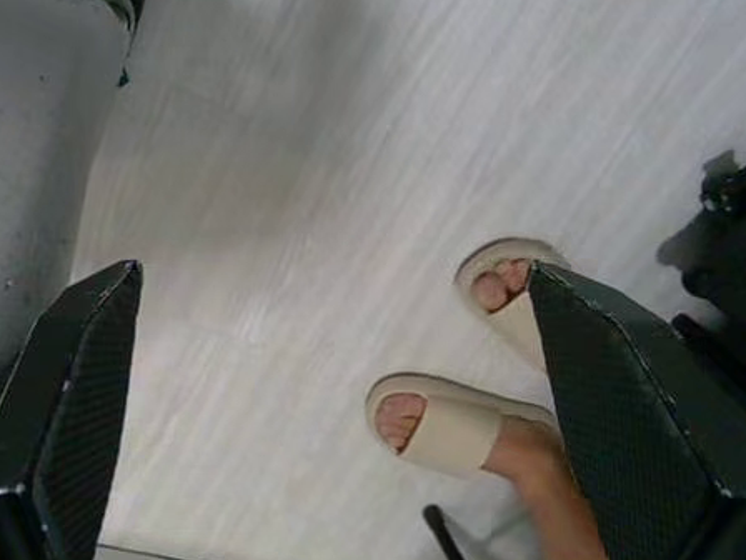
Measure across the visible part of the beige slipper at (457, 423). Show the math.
True size ≈ 9.9 cm
Edge pixels: (443, 473), (468, 386)
Apparent size = √((468 − 443)² + (473 − 386)²) = 91 px
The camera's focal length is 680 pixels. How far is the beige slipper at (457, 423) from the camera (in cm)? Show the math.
Depth = focal length × true size ÷ apparent size = 680 × 9.9 ÷ 91 = 74.0 cm
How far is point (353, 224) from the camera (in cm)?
67.0
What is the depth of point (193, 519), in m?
0.79
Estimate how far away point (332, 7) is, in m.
0.58
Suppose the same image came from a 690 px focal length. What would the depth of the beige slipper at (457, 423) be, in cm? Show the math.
Depth = focal length × true size ÷ apparent size = 690 × 9.9 ÷ 91 = 75.1 cm
